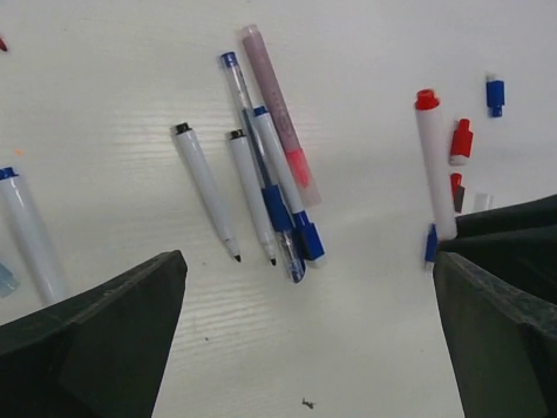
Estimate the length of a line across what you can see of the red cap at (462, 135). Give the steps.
True size ~ 3.3 cm
Edge pixels: (460, 154), (465, 118)
Apparent size = sqrt((465 - 460)**2 + (154 - 118)**2) = 36 px
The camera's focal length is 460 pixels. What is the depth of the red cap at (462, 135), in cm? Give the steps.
Distance from the camera = focal length * true size / apparent size = 460 * 3.3 / 36 = 42.2 cm
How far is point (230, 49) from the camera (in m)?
0.276
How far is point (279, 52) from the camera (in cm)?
29.6
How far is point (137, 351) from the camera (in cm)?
11.5
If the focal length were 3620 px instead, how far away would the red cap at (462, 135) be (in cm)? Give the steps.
Distance from the camera = focal length * true size / apparent size = 3620 * 3.3 / 36 = 331.8 cm
